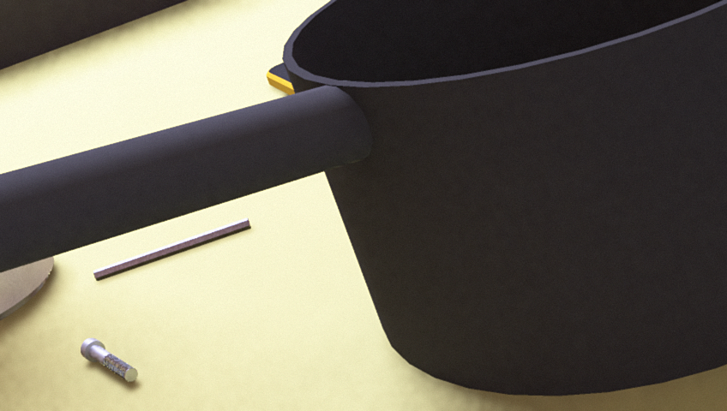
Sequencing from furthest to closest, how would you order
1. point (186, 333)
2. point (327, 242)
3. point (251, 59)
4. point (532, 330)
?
point (251, 59), point (327, 242), point (186, 333), point (532, 330)

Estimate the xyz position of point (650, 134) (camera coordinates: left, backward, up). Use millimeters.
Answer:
(-70, -320, 17)

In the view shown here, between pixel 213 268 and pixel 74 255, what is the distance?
0.297 feet

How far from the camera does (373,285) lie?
15.63 inches

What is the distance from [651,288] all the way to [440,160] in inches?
2.49

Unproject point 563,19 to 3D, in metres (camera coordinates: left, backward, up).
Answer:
(-0.073, -0.477, 0.068)

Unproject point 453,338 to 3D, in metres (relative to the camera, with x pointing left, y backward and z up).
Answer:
(-0.025, -0.368, -0.037)

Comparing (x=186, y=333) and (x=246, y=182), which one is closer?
(x=246, y=182)

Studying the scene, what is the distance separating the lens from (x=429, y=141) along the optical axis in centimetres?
33.5

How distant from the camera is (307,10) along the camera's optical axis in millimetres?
863

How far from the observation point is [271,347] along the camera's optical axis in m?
0.436

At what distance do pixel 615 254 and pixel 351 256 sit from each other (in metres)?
0.165

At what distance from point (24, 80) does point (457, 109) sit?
66.0cm

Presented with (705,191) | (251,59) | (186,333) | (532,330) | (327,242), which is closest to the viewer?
(705,191)

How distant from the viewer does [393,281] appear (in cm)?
37.8

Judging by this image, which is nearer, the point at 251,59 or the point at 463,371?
the point at 463,371

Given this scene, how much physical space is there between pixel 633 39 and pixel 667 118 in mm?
22

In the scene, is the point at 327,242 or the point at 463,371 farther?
the point at 327,242

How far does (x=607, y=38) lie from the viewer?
47.8cm

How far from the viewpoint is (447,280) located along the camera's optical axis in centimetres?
35.8

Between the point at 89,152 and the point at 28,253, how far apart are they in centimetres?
2.9

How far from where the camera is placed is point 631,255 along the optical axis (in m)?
0.333

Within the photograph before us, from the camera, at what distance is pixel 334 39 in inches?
17.14
